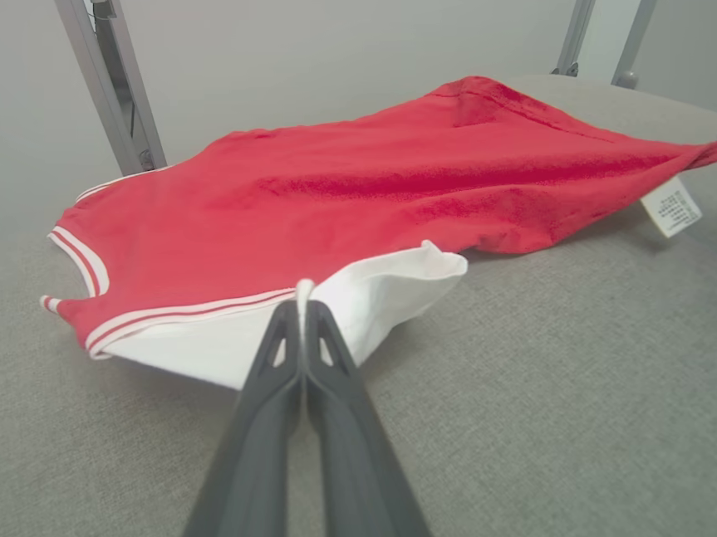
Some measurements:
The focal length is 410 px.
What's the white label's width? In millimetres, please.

approximately 27 millimeters

